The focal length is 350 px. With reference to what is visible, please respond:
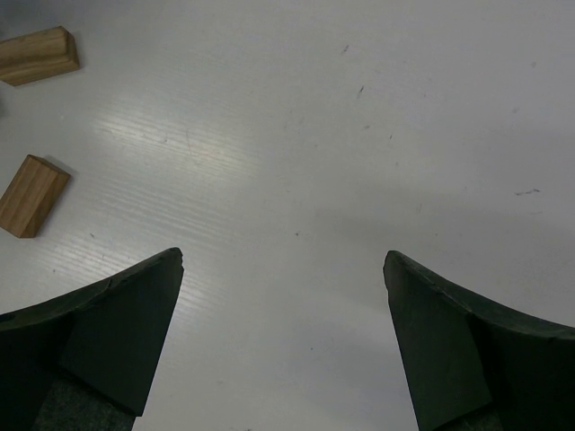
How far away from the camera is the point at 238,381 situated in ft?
0.89

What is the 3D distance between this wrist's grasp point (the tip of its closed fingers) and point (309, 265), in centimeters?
12.6

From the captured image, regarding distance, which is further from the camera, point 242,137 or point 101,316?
point 242,137

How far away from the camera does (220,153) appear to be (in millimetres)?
279

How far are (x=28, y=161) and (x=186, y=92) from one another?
13.2 centimetres

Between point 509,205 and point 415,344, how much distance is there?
20.8 cm

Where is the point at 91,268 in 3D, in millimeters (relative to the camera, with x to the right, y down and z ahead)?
(-162, 43, 279)

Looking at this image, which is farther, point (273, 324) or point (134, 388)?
point (273, 324)

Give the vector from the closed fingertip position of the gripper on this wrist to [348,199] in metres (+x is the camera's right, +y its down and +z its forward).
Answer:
(0.046, -0.029, 0.124)

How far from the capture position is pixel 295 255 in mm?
273

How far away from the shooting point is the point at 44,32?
0.900 ft

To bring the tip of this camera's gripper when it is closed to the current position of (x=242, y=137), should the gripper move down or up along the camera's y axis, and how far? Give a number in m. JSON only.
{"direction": "up", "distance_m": 0.078}

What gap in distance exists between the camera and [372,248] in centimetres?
27.1

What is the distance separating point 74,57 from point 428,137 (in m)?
0.29

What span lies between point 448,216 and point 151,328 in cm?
22.8

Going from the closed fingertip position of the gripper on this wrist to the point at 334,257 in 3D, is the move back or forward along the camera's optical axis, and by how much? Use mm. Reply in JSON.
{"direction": "forward", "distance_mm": 123}

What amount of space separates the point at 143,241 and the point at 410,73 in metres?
0.25

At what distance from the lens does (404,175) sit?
273 millimetres

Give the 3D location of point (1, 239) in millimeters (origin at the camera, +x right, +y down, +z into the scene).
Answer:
(-237, 21, 283)

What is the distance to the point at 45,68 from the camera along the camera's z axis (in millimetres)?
277

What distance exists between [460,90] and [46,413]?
0.30m

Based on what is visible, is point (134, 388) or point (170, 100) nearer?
point (134, 388)

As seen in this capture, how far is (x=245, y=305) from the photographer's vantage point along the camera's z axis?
27.3 centimetres

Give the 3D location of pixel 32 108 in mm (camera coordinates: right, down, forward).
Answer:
(-215, -87, 287)

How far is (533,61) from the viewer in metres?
0.27
